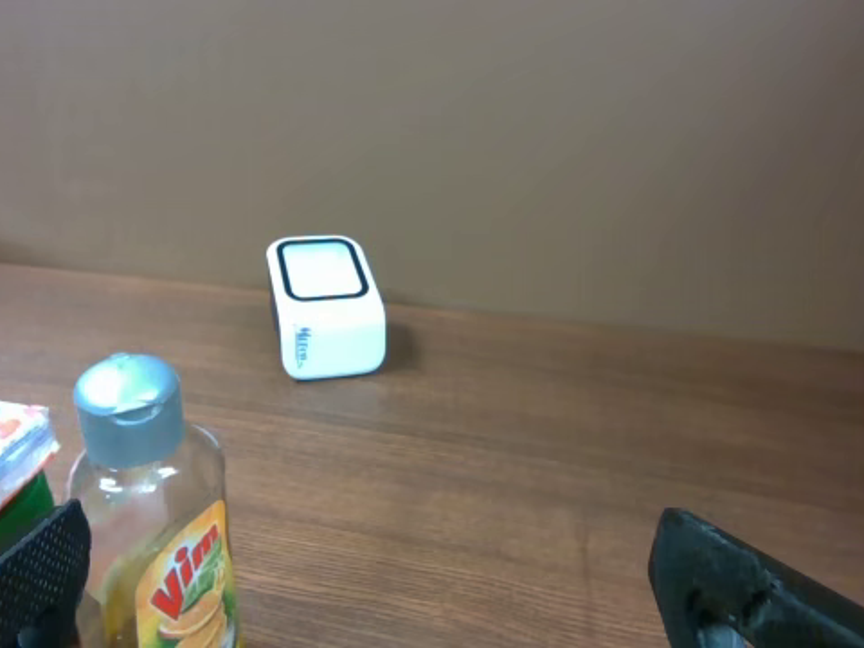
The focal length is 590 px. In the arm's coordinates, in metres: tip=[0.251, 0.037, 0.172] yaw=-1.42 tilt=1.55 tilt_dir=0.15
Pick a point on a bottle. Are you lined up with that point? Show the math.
Bottle: at (146, 479)
Where the gripper would land if lowered vertically: below the picture
Offset right in the picture ≈ -0.069 m
Offset up in the picture ≈ 0.075 m
Picture right, in the arm's axes = (cos(yaw), sin(yaw)) = (cos(-1.42), sin(-1.42)) = (0.150, -0.989)
Picture up, in the arm's axes = (-sin(yaw), cos(yaw)) = (0.989, 0.150)
Move = offset right · picture right + offset up · picture up = -0.069 · (0.150, -0.989) + 0.075 · (0.989, 0.150) = (0.064, 0.079) m
Goal = tip + move = (0.251, 0.037) + (0.064, 0.079) = (0.315, 0.116) m
Distance to move = √(0.064² + 0.079²) = 0.102 m
Lined up (within 0.02 m)? 0.102 ≥ 0.02, so no
